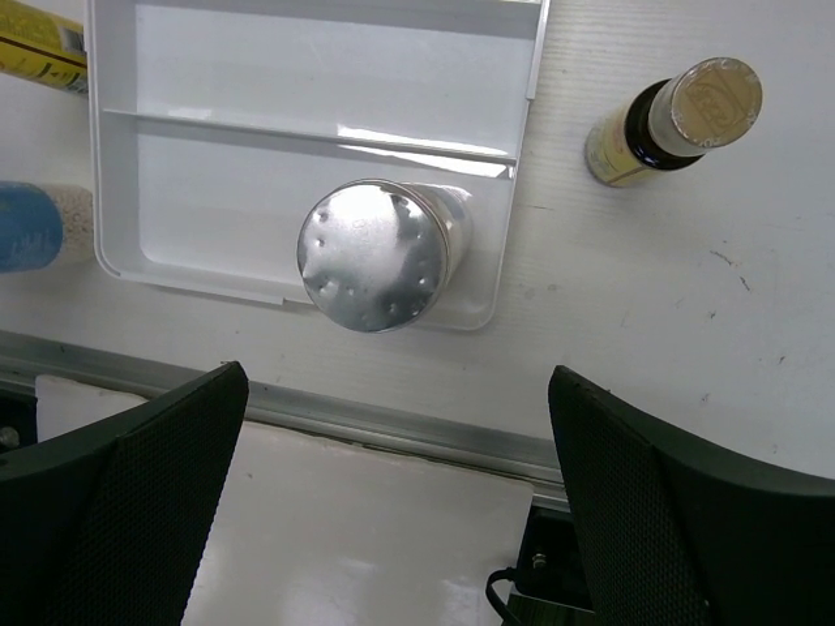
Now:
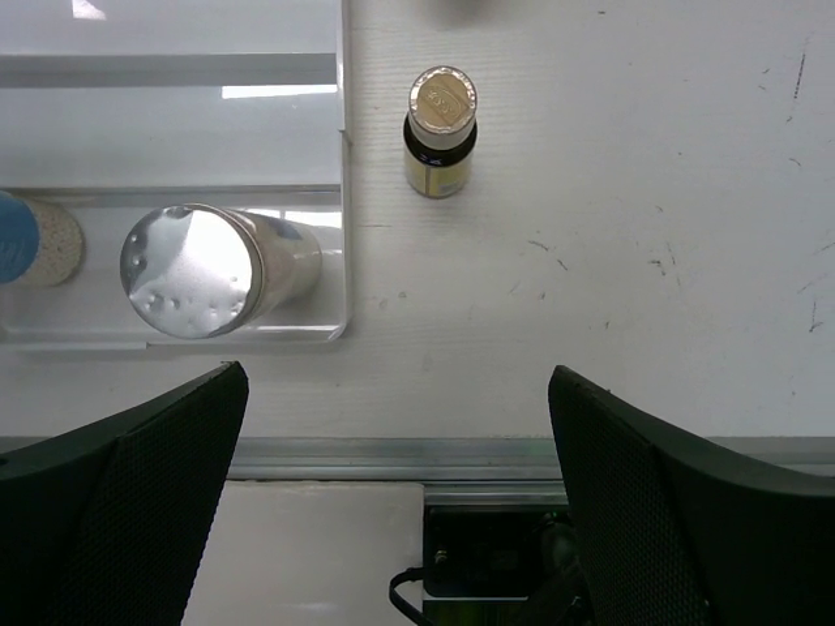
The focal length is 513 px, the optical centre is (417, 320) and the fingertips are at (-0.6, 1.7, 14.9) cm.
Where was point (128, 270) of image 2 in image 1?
[306, 248]
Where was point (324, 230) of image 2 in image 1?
[481, 205]
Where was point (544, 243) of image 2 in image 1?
[729, 256]
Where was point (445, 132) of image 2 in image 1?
[707, 144]
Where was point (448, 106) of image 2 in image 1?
[721, 111]
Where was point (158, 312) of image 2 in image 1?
[330, 297]
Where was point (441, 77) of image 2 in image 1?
[722, 73]
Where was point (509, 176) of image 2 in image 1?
[714, 176]
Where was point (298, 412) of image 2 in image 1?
[418, 389]
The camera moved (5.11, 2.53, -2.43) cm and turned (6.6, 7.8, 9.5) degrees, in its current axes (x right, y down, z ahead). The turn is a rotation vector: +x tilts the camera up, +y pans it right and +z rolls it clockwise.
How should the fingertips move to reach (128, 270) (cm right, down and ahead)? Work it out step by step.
Same point in image 1: (306, 248)
Lens distortion: small
With the camera's turn undone = (306, 248) rotated by (-6.6, -7.8, -9.5) degrees = (226, 331)
Disparity in x = 226 - 128 = 98 px
Pixels from centre = 226 - 417 = -191 px
Depth = (focal length · move right - pixels from centre · move ahead) / disparity = (513 · 5.11 - (-191) · (-2.43)) / 98 = (2621.43 - 464.13) / 98 = 2157.3 / 98 = 22.0 cm
Right of the camera ≈ -12.6 cm
Down from the camera ≈ -2.2 cm
Offset = (right, down, depth) - fingertips = (-12.6, -2.2, 22.0) - (-0.6, 1.7, 14.9) = (-12.0, -3.9, 7.1) cm
Between the fingers? no
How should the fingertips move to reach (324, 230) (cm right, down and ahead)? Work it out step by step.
Same point in image 1: (481, 205)
Lens distortion: small
With the camera's turn undone = (481, 205) rotated by (-6.6, -7.8, -9.5) degrees = (396, 263)
Disparity in x = 396 - 324 = 72 px
Pixels from centre = 396 - 417 = -21 px
Depth = (focal length · move right - pixels from centre · move ahead) / disparity = (513 · 5.11 - (-21) · (-2.43)) / 72 = (2621.43 - 51.03) / 72 = 2570.4 / 72 = 35.7 cm
Right of the camera = (x - centre x) · depth / focal length = (324 - 417) · 35.7 / 513 = -6.5 cm
Down from the camera = (y - centre y) · depth / focal length = (230 - 320) · 35.7 / 513 = -6.3 cm
Offset = (right, down, depth) - fingertips = (-6.5, -6.3, 35.7) - (-0.6, 1.7, 14.9) = (-5.9, -8.0, 20.8) cm
Between the fingers? no
